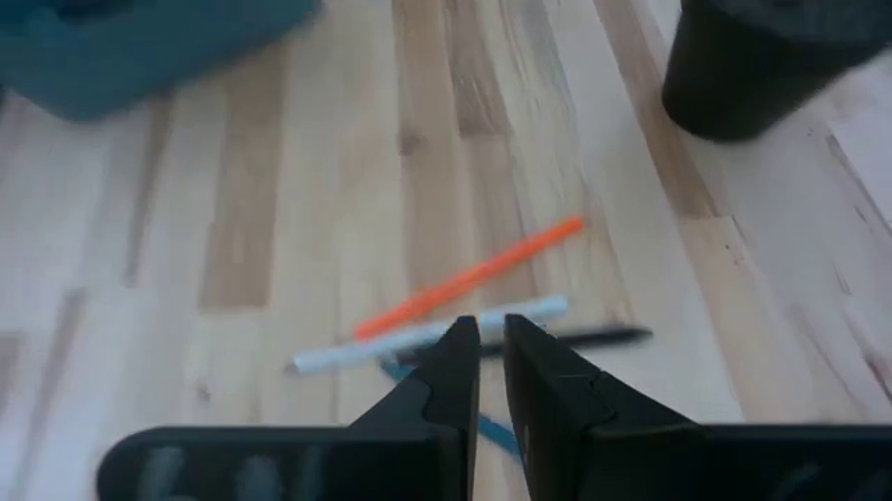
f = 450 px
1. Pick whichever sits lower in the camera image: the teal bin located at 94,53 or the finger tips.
The finger tips are lower in the camera image.
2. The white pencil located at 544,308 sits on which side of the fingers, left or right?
Right, I think.
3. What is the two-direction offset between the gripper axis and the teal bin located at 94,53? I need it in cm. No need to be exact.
In the tool frame, pointing the fingers straight at the teal bin located at 94,53 calls for a shift of 25 centimetres left and 8 centimetres up.
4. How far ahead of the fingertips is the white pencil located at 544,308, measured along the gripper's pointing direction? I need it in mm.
I'd say 147 millimetres.
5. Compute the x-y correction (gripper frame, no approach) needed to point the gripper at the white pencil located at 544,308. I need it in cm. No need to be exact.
It's 5 centimetres right and 7 centimetres down in the gripper's frame.
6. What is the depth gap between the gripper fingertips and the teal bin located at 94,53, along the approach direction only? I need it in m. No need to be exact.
0.24 metres in the pointing direction.
